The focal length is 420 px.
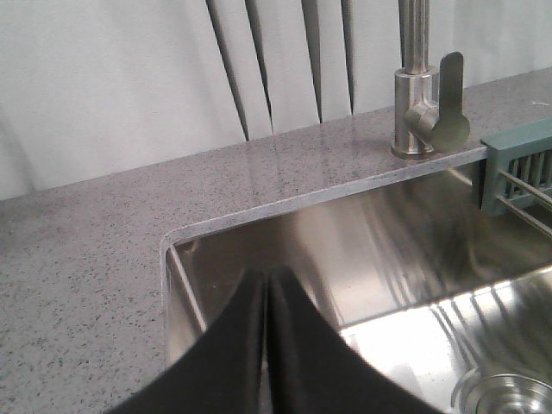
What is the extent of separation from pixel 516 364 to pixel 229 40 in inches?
19.48

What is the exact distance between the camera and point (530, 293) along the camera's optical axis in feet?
1.756

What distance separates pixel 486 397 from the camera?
44.0cm

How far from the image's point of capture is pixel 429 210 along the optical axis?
0.495 metres

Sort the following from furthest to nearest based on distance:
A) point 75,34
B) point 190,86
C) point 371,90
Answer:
point 371,90 > point 190,86 > point 75,34

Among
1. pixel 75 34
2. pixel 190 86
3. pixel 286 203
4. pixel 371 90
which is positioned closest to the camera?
pixel 286 203

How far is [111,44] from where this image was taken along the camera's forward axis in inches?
20.17

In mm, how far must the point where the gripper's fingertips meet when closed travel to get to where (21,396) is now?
260

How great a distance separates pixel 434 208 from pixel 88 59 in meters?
0.443

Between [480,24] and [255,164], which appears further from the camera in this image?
[480,24]

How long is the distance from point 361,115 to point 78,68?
0.377m

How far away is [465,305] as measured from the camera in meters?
0.537

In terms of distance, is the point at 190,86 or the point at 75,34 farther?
the point at 190,86

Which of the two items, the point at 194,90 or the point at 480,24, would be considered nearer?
the point at 194,90

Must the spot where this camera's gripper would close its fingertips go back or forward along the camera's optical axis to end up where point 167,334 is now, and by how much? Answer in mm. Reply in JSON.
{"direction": "forward", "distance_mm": 205}

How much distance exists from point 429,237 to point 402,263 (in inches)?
1.74

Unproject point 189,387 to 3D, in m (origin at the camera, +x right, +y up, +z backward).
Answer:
(-0.012, -0.030, -0.065)

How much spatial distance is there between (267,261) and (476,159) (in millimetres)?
259

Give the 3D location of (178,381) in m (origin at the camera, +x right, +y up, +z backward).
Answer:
(-0.014, -0.030, -0.067)

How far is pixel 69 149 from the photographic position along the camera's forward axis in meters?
0.558

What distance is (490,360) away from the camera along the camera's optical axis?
0.471m

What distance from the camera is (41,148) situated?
0.547 meters

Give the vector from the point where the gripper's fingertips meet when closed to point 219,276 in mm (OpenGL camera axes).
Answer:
(-51, -64, -342)

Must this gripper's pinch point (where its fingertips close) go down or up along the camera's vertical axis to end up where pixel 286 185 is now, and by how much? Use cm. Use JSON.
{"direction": "up", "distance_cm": 3.5}

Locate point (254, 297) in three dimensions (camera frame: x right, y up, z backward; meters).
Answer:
(-0.003, -0.024, -0.097)

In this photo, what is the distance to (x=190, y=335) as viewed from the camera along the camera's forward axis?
0.371 meters

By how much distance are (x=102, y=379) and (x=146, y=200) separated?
0.243 m
